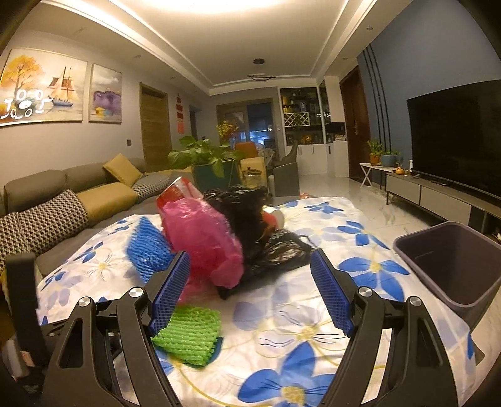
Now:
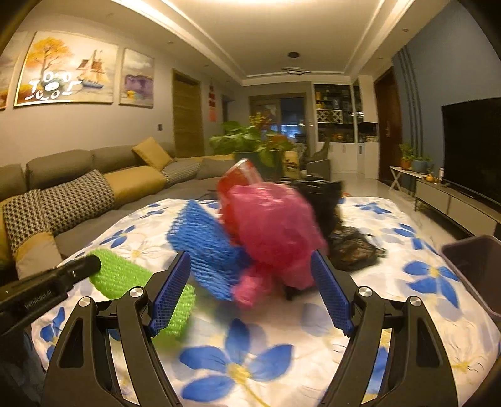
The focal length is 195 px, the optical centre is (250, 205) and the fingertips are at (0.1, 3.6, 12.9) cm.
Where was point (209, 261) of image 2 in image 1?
[153, 267]
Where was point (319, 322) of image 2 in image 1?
[250, 318]
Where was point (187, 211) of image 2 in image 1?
[139, 226]
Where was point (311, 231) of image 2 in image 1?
[225, 238]
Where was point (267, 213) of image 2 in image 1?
[187, 224]
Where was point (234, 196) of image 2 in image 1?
[165, 211]
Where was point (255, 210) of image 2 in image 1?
[179, 222]
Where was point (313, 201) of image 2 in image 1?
[234, 210]
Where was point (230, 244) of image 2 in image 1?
[169, 252]
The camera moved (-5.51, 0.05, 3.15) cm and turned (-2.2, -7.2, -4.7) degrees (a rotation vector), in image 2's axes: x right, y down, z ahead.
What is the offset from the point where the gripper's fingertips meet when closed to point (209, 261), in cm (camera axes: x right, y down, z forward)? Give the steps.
In image 1: (153, 267)
Lens distortion: too large to triangulate
Depth by eye ≈ 19.3 cm
Right of the camera ≈ -4.2 cm
Down from the camera ≈ 5.8 cm
Offset = (right, down, depth) - fingertips = (-4.2, 5.8, 19.3) - (0.1, 3.6, 12.9) = (-4.3, 2.2, 6.4) cm
If I closed now, would that point be between the fingertips? no
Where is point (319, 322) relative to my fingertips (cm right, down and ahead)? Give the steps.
In image 1: (250, 318)
Lens distortion: too large to triangulate
Depth by eye ≈ 15.5 cm
Right of the camera ≈ 6.7 cm
Down from the camera ≈ 11.3 cm
Offset = (right, down, depth) - fingertips = (6.7, 11.3, 15.5) - (0.1, 3.6, 12.9) = (6.6, 7.7, 2.6) cm
If I closed now, would that point be between the fingertips? no
